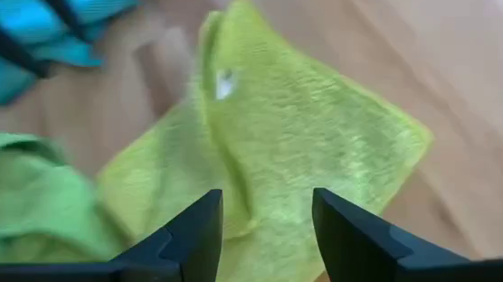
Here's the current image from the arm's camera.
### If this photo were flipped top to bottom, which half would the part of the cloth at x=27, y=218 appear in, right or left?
left

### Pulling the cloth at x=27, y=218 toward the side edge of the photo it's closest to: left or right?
left

